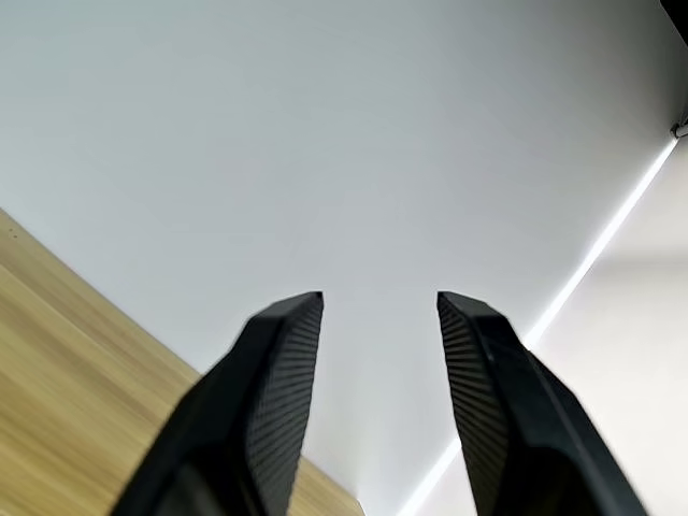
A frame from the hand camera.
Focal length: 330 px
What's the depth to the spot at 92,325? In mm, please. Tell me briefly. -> Roughly 477 mm from the viewpoint.
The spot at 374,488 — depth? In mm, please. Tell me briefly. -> Looks like 702 mm.
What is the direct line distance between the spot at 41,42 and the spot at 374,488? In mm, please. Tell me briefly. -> Close to 957 mm.
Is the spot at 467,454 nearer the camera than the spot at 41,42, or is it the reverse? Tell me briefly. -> The spot at 467,454 is closer.
